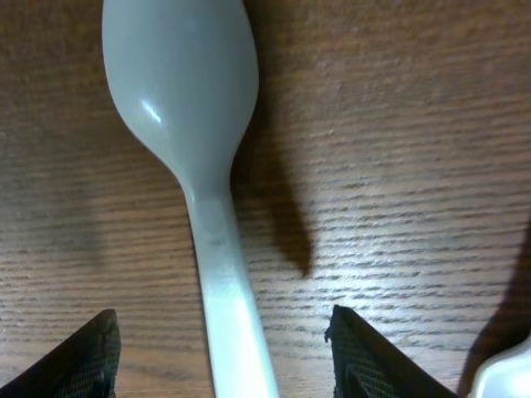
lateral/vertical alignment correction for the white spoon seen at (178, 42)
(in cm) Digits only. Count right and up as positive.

-0.7, 7.0

